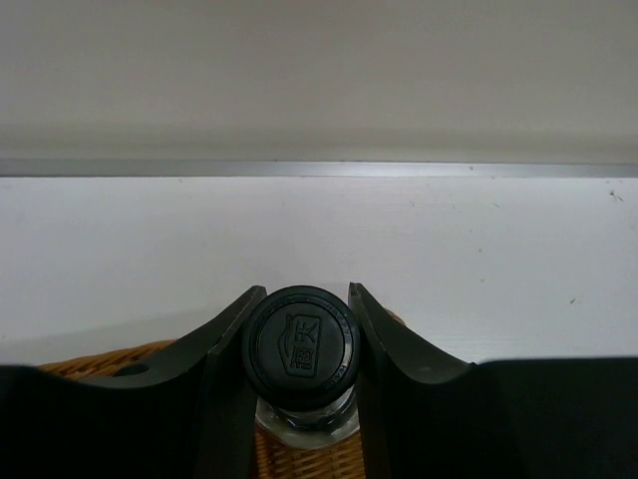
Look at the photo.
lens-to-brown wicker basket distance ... 0.269 meters
